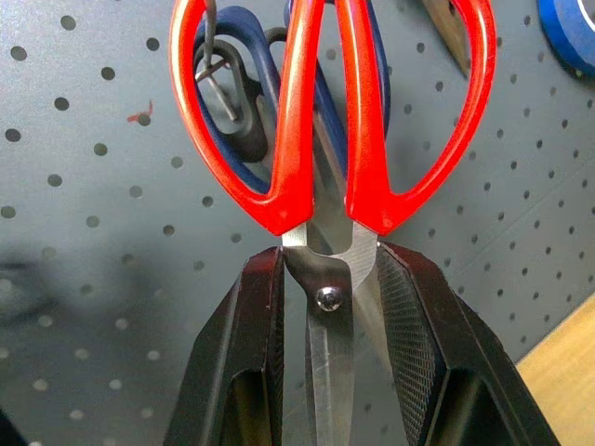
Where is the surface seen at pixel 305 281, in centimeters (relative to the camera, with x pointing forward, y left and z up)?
(9.9, -0.3, -1.5)

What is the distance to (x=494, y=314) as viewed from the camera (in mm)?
280

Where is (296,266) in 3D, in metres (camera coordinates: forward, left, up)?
(0.098, 0.000, -0.011)

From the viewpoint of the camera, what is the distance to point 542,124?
259 mm

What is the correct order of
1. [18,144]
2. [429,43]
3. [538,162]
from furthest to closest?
[538,162] > [429,43] > [18,144]

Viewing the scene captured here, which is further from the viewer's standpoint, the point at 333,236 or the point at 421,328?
the point at 333,236

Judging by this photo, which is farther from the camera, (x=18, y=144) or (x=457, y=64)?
(x=457, y=64)

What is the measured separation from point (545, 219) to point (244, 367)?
0.984ft

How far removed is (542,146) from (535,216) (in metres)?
0.05

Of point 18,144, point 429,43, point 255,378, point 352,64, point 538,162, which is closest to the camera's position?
point 255,378

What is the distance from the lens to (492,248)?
268 millimetres

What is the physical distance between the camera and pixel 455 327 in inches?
2.67

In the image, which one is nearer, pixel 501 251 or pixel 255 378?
pixel 255 378

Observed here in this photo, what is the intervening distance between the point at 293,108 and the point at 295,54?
0.041 feet

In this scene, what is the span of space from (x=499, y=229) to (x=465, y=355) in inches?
9.35

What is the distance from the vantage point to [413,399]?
7.4 centimetres

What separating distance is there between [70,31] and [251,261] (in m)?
0.16

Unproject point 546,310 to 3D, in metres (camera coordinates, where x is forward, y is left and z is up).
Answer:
(0.287, -0.201, -0.070)

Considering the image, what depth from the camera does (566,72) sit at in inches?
10.04

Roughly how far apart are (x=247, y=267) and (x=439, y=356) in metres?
0.05

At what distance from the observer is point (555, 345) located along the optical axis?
0.857 ft

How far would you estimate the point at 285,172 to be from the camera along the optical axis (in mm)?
92

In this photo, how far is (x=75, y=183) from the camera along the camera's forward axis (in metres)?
0.18
